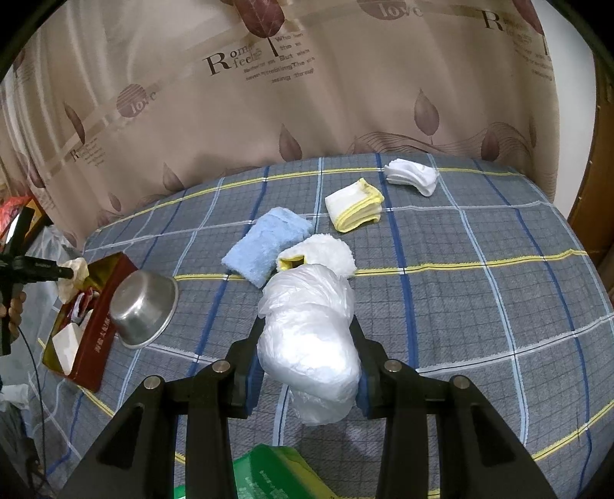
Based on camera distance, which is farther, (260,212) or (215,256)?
(260,212)

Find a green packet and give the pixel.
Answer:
(268, 476)

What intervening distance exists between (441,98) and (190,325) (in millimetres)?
523

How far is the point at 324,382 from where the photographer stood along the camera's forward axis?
79 mm

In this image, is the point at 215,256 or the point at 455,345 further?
the point at 215,256

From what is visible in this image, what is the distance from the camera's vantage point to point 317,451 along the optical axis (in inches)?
5.22

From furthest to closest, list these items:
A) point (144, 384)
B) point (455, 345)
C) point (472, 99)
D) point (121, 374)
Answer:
point (472, 99) > point (121, 374) > point (455, 345) > point (144, 384)

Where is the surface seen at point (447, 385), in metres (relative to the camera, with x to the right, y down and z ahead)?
(0.051, 0.045, 0.065)

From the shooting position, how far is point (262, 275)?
0.814 feet

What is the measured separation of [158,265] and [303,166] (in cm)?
30.7

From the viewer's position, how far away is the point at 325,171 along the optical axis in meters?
0.390

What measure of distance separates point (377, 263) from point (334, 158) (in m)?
0.241

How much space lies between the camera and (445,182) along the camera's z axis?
0.321 m

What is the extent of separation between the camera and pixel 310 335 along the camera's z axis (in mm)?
88

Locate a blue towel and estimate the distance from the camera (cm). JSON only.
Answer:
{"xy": [266, 243], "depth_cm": 26.8}

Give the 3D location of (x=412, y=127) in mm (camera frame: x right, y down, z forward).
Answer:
(196, -243, 352)

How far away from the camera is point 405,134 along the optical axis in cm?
36.5

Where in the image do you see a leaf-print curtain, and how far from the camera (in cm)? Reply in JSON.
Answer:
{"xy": [307, 96], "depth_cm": 32.0}

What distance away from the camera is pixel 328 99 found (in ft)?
1.069

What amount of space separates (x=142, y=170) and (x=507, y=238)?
712mm
